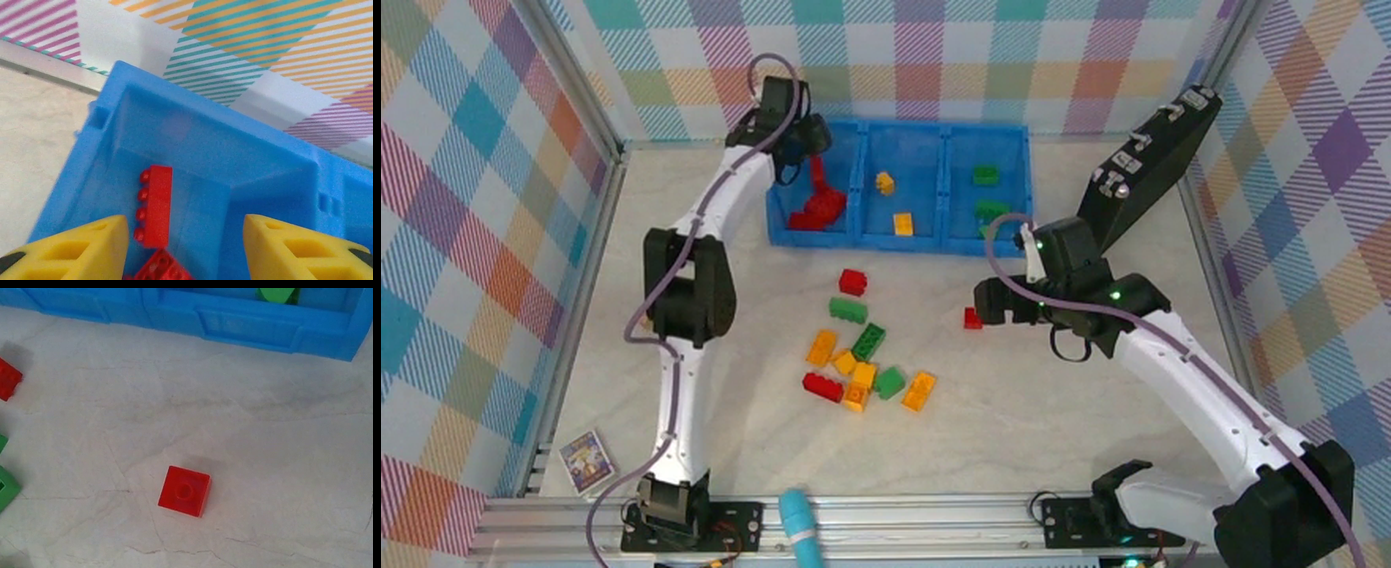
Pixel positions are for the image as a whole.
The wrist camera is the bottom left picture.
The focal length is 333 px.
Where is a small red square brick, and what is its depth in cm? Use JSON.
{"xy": [185, 490], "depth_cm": 24.5}
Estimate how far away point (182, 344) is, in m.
0.289
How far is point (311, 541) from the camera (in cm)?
24.2
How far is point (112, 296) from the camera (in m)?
0.247
